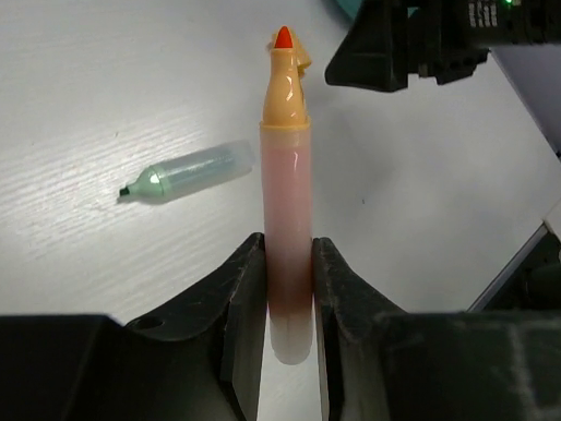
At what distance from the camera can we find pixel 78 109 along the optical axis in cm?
29.1

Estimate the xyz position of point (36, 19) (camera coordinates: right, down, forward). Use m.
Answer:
(-0.168, -0.132, 0.299)

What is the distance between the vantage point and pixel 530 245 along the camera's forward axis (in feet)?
1.575

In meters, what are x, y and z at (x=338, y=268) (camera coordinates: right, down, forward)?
(0.015, 0.015, 0.107)

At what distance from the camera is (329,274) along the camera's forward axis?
0.343ft

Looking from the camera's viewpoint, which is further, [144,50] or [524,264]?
[524,264]

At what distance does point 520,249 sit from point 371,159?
0.716ft

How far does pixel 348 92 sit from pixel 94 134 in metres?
0.242

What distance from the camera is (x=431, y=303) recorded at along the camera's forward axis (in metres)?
0.379

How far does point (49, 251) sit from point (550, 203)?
560mm

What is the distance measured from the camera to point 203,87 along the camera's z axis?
0.343 meters

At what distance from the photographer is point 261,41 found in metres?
0.389

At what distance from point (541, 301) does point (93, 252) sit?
1.336ft

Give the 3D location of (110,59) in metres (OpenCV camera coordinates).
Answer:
(-0.123, -0.110, 0.314)

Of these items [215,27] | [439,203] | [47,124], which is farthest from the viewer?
[439,203]

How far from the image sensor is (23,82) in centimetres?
28.1

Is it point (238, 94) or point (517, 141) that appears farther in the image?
point (517, 141)

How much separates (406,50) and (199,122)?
0.528 feet

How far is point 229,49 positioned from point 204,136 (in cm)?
9.3

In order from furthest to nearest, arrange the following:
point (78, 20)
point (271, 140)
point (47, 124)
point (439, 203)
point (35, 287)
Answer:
1. point (439, 203)
2. point (78, 20)
3. point (47, 124)
4. point (35, 287)
5. point (271, 140)

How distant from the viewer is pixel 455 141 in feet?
1.570

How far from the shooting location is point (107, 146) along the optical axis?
0.292 metres

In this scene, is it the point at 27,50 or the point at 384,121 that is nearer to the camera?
the point at 27,50
